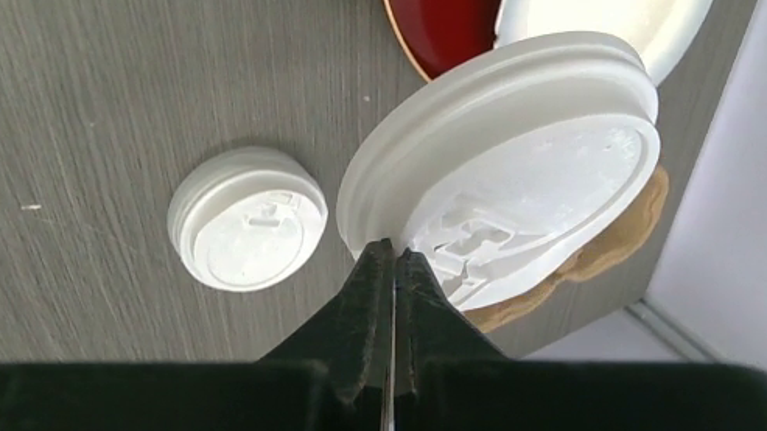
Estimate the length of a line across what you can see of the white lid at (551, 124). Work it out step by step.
Actual size ~ 6.8 cm
Edge pixels: (402, 249), (635, 55)
Apparent size = sqrt((635 - 402)**2 + (249 - 55)**2) = 303 px
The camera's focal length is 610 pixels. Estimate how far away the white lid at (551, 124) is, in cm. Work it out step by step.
Distance = focal length * actual size / apparent size = 610 * 6.8 / 303 = 13.7 cm
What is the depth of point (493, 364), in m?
0.034
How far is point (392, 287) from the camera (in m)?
0.111
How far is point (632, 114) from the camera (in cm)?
13.5
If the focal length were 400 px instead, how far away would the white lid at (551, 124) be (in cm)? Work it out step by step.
Distance = focal length * actual size / apparent size = 400 * 6.8 / 303 = 9.0 cm
